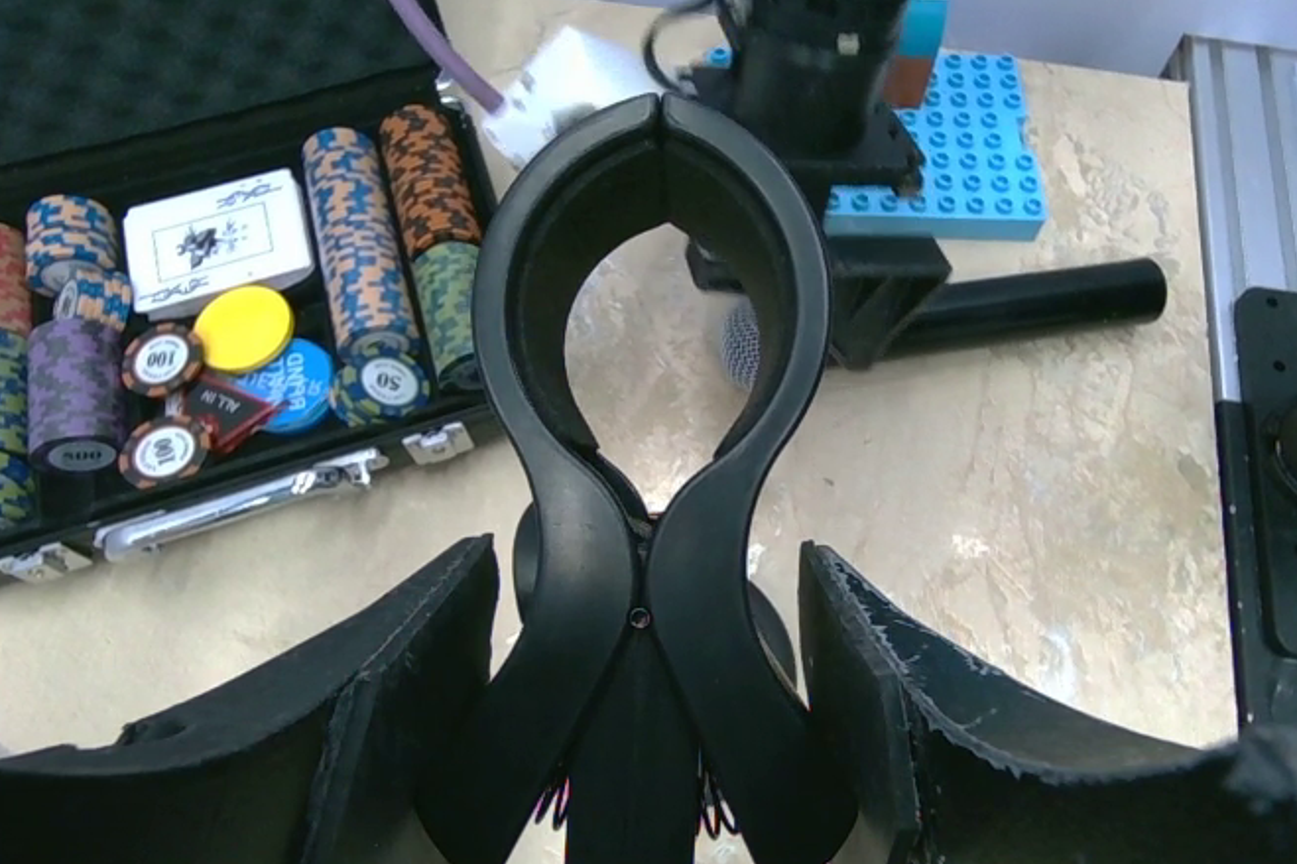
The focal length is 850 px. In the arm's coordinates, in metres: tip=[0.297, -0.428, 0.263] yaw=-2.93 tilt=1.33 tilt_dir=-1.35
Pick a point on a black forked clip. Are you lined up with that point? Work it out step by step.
Black forked clip: pixel (640, 727)
Going straight down, the gripper lands at: (646, 563)
Error right in the picture ≈ 0.002 m
Error up in the picture ≈ -0.032 m
Picture right, in the arm's axes = (cos(yaw), sin(yaw)) = (cos(-2.93), sin(-2.93)) = (-0.978, -0.210)
Picture up, in the arm's axes = (-sin(yaw), cos(yaw)) = (0.210, -0.978)
Move = error right × picture right + error up × picture up = 0.002 × (-0.978, -0.210) + (-0.032) × (0.210, -0.978) = (-0.009, 0.031) m
Target = tip + move = (0.297, -0.428) + (-0.009, 0.031) = (0.288, -0.397) m
Length of the move = √((-0.009)² + 0.031²) = 0.032 m
Lined up (within 0.02 m)? 0.032 ≥ 0.02, so no
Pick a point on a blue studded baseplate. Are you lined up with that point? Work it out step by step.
Blue studded baseplate: pixel (977, 201)
Going straight down, the gripper lands at: (646, 563)
Error right in the picture ≈ 0.163 m
Error up in the picture ≈ 0.282 m
Picture right, in the arm's axes = (cos(yaw), sin(yaw)) = (cos(-2.93), sin(-2.93)) = (-0.978, -0.210)
Picture up, in the arm's axes = (-sin(yaw), cos(yaw)) = (0.210, -0.978)
Move = error right × picture right + error up × picture up = 0.163 × (-0.978, -0.210) + 0.282 × (0.210, -0.978) = (-0.100, -0.310) m
Target = tip + move = (0.297, -0.428) + (-0.100, -0.310) = (0.197, -0.738) m
Length of the move = √((-0.100)² + (-0.310)²) = 0.326 m
Lined up (within 0.02 m)? 0.326 ≥ 0.02, so no
